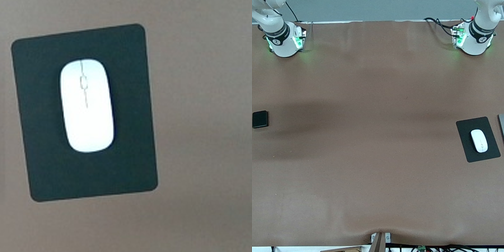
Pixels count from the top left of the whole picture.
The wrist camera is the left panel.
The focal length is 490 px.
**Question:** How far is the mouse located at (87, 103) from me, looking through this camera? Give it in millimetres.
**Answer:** Somewhere near 601 mm.

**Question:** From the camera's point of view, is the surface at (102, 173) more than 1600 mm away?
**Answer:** no

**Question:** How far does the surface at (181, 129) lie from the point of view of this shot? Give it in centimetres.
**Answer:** Around 63.7 cm.

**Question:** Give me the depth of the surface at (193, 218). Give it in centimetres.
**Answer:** About 65.3 cm from the camera.

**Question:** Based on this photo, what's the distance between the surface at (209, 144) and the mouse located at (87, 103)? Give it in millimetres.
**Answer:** Roughly 163 mm.

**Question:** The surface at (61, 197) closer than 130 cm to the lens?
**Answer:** yes

